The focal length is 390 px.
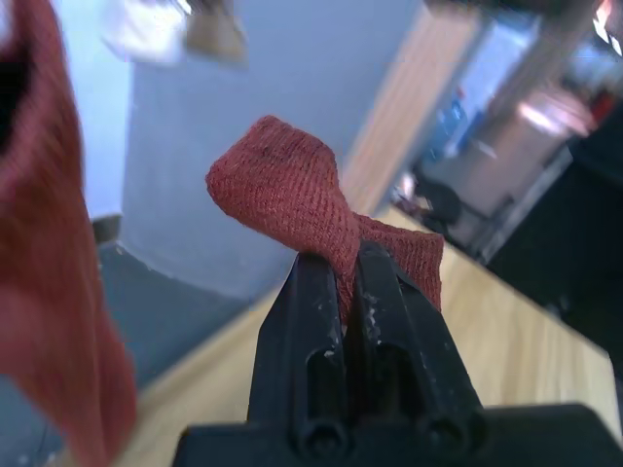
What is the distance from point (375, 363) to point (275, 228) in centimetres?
3.9

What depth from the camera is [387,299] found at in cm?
6.9

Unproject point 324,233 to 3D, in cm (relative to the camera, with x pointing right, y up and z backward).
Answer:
(0.2, -0.1, -8.3)

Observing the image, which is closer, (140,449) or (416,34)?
(140,449)

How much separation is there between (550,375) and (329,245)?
0.348 meters

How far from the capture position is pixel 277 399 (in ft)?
0.203

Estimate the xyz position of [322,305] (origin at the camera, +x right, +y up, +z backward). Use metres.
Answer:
(0.002, -0.013, -0.067)

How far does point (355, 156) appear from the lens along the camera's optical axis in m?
0.366

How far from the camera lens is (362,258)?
0.080m

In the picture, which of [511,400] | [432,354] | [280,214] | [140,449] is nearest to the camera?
[432,354]

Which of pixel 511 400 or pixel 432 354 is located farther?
pixel 511 400

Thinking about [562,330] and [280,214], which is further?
[562,330]

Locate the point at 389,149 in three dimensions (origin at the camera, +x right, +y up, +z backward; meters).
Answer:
(0.071, 0.075, -0.357)

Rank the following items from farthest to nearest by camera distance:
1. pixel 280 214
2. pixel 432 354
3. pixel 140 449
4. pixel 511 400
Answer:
pixel 511 400, pixel 140 449, pixel 280 214, pixel 432 354

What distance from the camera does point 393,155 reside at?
360 millimetres

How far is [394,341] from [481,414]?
1.6 cm

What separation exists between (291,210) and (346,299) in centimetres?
2.4

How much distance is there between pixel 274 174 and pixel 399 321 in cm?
4.8

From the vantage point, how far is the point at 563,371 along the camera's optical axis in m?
0.345

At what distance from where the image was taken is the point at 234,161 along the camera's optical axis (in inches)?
3.75

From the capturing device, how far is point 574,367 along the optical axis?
35.5 cm

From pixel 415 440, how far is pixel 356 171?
0.336 meters

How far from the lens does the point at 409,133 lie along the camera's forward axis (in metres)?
0.347
